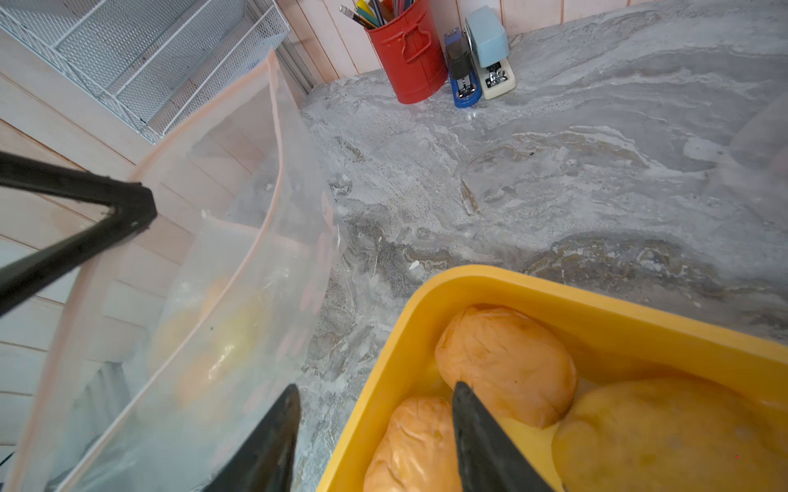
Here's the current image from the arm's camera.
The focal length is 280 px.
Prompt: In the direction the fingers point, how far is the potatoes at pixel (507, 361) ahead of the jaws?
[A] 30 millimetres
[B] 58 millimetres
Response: B

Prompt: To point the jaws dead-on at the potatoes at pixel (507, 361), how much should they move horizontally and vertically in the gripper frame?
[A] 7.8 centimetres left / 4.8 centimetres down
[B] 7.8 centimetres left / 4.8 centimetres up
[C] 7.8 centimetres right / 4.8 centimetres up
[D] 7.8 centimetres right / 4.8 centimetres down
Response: D

